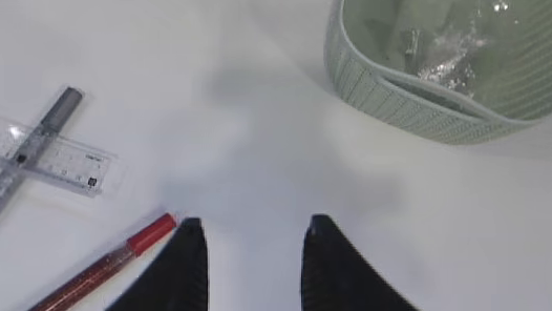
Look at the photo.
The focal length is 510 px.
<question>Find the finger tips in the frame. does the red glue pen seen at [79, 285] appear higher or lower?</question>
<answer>The red glue pen seen at [79, 285] is lower in the frame.</answer>
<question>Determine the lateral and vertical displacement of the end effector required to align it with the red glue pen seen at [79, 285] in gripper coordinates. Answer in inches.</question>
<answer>To center the red glue pen seen at [79, 285] on the tool axis, the gripper moves 4.2 inches left and 6.1 inches down.</answer>
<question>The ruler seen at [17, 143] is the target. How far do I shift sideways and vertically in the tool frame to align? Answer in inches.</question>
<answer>Aligning the claw with the ruler seen at [17, 143] in the gripper's frame takes 6.4 inches left and 3.6 inches down.</answer>
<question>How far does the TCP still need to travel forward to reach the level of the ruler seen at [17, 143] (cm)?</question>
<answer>Moving straight along its axis, the tool tip reaches the level of the ruler seen at [17, 143] after 23.1 centimeters.</answer>
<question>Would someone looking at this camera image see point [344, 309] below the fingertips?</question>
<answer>Yes.</answer>
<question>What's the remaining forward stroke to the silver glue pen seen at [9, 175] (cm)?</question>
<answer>The forward distance from the fingertips along the tool axis to the silver glue pen seen at [9, 175] is 21.3 centimeters.</answer>
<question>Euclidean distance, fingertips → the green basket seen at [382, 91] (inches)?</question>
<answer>The distance from the fingertips to the green basket seen at [382, 91] is 9.1 inches.</answer>
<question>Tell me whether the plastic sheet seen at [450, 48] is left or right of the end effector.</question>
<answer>In this image, the plastic sheet seen at [450, 48] sits on the gripper's right.</answer>
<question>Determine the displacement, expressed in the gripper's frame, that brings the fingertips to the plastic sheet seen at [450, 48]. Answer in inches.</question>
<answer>Using the gripper's own axes, the move from the fingertips to the plastic sheet seen at [450, 48] is 5.8 inches right, 1.3 inches down and 10.2 inches forward.</answer>
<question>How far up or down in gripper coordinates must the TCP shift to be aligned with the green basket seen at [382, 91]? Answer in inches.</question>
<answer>In the gripper frame, the vertical correction needed to align with the green basket seen at [382, 91] is 1.8 inches down.</answer>
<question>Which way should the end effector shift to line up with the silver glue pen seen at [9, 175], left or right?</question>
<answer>To line up with the silver glue pen seen at [9, 175], the gripper must shift left.</answer>
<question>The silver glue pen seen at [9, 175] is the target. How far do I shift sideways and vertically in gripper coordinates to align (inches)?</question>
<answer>The alignment correction needed for the silver glue pen seen at [9, 175] in the gripper frame is 6.4 inches left and 4.2 inches down.</answer>
